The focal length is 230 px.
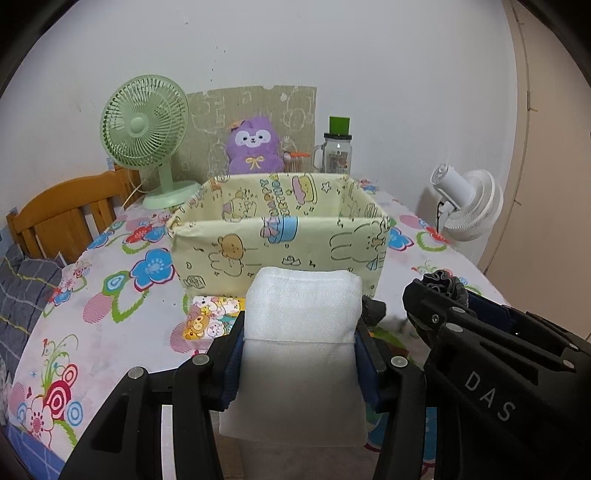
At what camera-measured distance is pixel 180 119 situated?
350 millimetres

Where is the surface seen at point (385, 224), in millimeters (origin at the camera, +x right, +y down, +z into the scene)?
(72, -28, 176)

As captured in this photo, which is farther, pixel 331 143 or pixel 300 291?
pixel 331 143

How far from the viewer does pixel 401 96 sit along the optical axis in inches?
21.52

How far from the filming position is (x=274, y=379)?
84 millimetres

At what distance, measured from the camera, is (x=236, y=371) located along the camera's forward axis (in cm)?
8.0

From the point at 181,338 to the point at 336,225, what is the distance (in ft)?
0.570

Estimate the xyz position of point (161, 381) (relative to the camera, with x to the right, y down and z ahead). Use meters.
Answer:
(-0.050, 0.045, 0.063)

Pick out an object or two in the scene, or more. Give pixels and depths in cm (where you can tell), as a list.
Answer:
- wooden chair (67, 214)
- white fan (469, 203): 57.9 cm
- cartoon tissue pack (211, 318): 18.0 cm
- yellow cartoon-print fabric box (281, 236): 17.3 cm
- green fan (148, 133): 32.6 cm
- folded white cloth (301, 321): 9.2 cm

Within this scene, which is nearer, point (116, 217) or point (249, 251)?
point (249, 251)

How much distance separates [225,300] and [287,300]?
0.398 feet

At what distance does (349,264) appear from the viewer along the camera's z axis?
195 mm

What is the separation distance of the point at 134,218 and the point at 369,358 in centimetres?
53.8

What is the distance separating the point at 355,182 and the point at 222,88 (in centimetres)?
50.9

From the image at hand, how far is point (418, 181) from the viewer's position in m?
0.736

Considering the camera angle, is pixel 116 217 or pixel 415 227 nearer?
pixel 415 227

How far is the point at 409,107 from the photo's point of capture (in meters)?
0.569

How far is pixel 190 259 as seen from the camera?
17.8 cm
